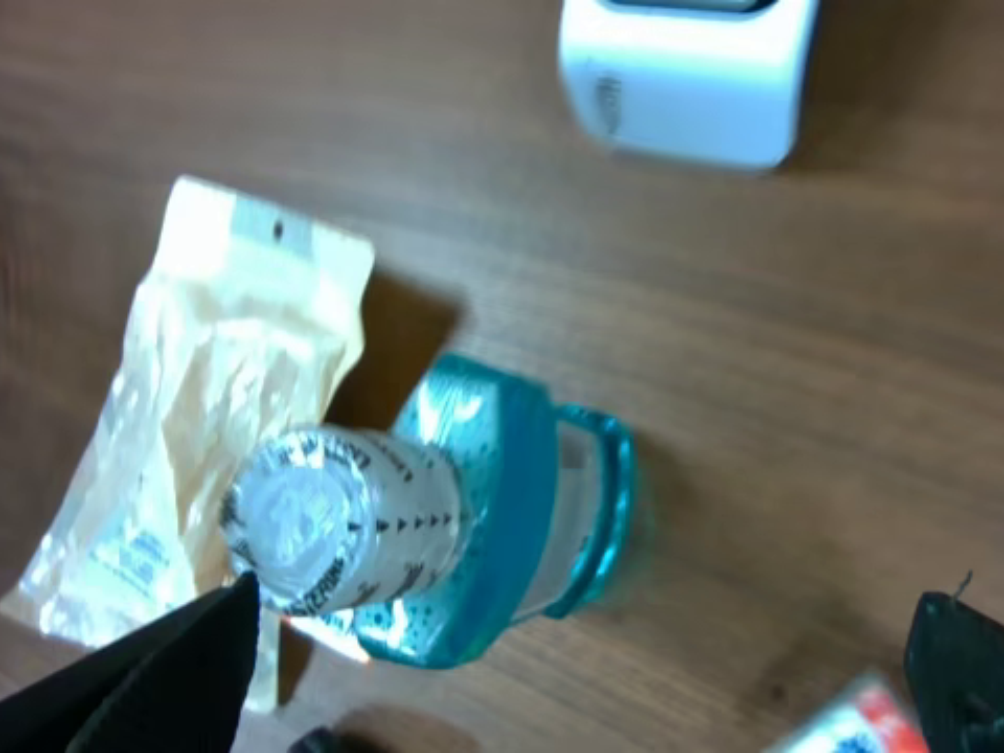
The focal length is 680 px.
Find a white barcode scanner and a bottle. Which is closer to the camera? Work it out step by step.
White barcode scanner: pixel (682, 70), depth ≈ 23.7 cm
Bottle: pixel (431, 532), depth ≈ 12.5 cm
Compare the depths: 12.5 < 23.7
Closer to the camera: bottle
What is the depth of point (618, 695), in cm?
25.7
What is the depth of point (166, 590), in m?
0.289
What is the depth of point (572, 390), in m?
0.285
